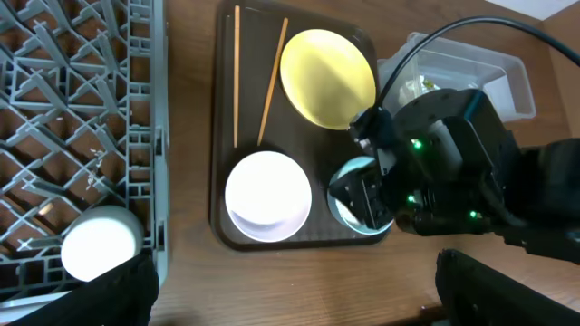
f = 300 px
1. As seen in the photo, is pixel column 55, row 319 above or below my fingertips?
Below
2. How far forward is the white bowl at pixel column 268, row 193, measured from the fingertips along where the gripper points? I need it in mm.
297 mm
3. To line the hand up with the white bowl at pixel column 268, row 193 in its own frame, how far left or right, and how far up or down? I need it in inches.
Left by 1.4 in / down by 6.2 in
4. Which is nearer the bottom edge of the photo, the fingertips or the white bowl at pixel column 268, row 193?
The fingertips
